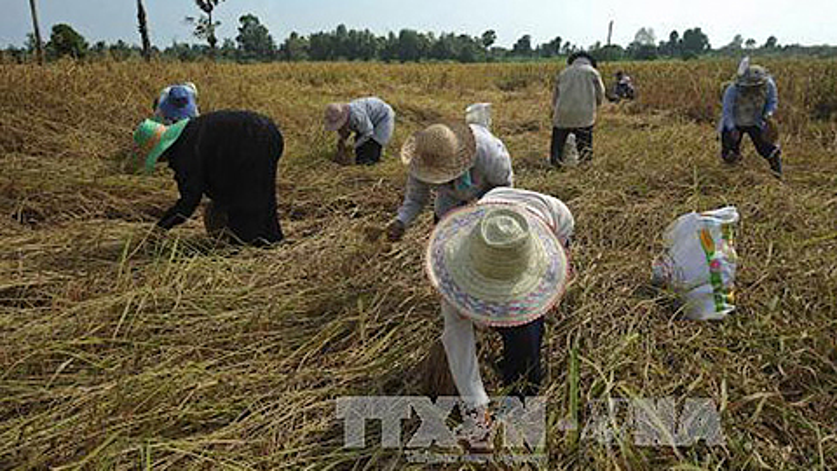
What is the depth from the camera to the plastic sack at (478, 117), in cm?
354.5
